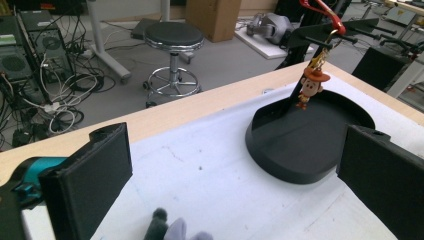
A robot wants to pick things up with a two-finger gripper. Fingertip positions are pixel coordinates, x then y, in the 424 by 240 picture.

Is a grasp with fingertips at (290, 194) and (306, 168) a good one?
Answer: Yes

